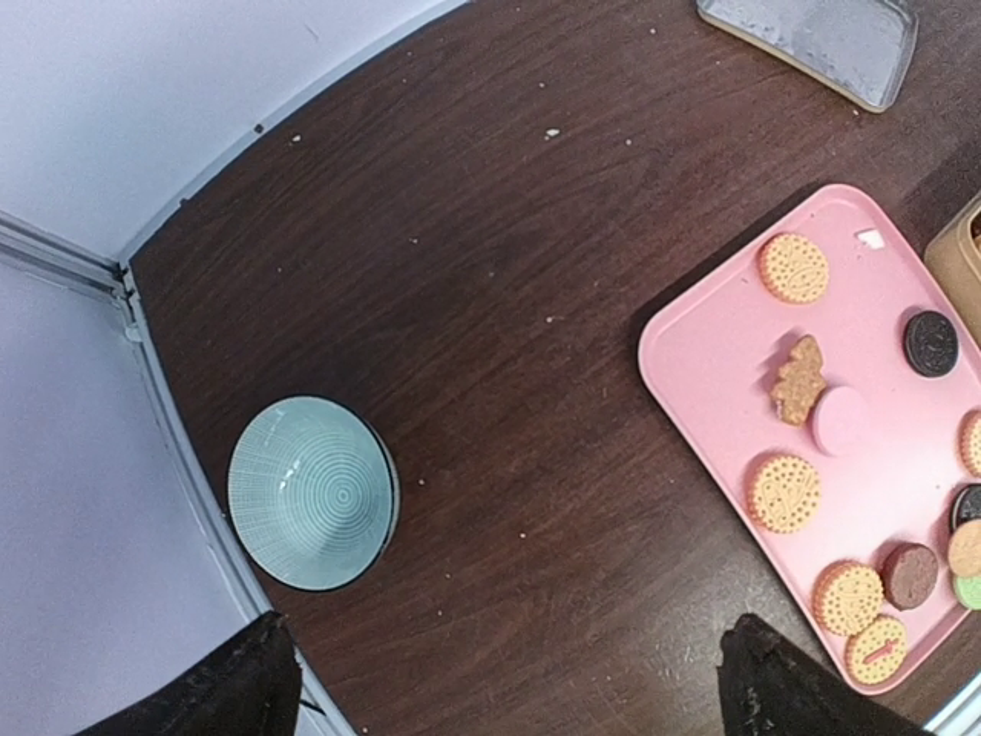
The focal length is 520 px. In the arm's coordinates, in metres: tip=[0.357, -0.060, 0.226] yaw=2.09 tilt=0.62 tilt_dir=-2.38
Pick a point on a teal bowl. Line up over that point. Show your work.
Teal bowl: pixel (311, 492)
Spot straight below the gripper: (568, 534)
Offset right in the image ≈ -0.157 m
Offset up in the image ≈ 0.021 m
Image right, in the arm's axes = (cos(yaw), sin(yaw)) = (cos(2.09), sin(2.09)) = (-0.496, 0.868)
Image up, in the arm's axes = (-sin(yaw), cos(yaw)) = (-0.868, -0.496)
Move = offset right × image right + offset up × image up = -0.157 × (-0.496, 0.868) + 0.021 × (-0.868, -0.496) = (0.060, -0.147) m
Goal = tip + move = (0.357, -0.060) + (0.060, -0.147) = (0.417, -0.207) m
Distance to move = √(0.060² + (-0.147)²) = 0.159 m
Lined up already (within 0.02 m)? 0.159 ≥ 0.02, so no
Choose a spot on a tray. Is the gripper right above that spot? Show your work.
Tray: pixel (721, 384)
Spot straight below the gripper: (568, 534)
Offset right in the image ≈ 0.095 m
Offset up in the image ≈ 0.090 m
Image right, in the arm's axes = (cos(yaw), sin(yaw)) = (cos(2.09), sin(2.09)) = (-0.496, 0.868)
Image up, in the arm's axes = (-sin(yaw), cos(yaw)) = (-0.868, -0.496)
Move = offset right × image right + offset up × image up = 0.095 × (-0.496, 0.868) + 0.090 × (-0.868, -0.496) = (-0.125, 0.038) m
Goal = tip + move = (0.357, -0.060) + (-0.125, 0.038) = (0.232, -0.022) m
Distance to move = √((-0.125)² + 0.038²) = 0.131 m
Lined up (within 0.02 m)? 0.131 ≥ 0.02, so no
